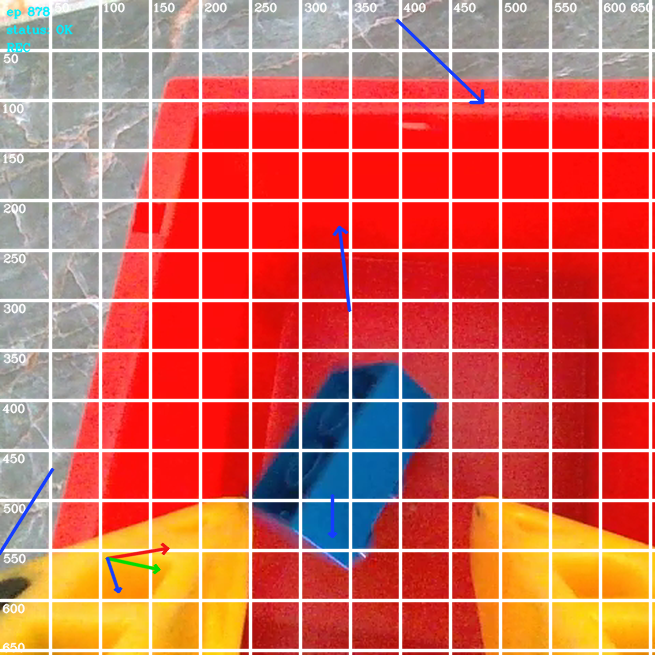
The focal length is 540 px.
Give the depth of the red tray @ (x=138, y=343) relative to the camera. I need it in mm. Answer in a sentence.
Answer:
The camera depth at the red tray @ (x=138, y=343) is 102 millimetres.
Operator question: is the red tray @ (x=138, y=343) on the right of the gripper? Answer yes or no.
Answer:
no
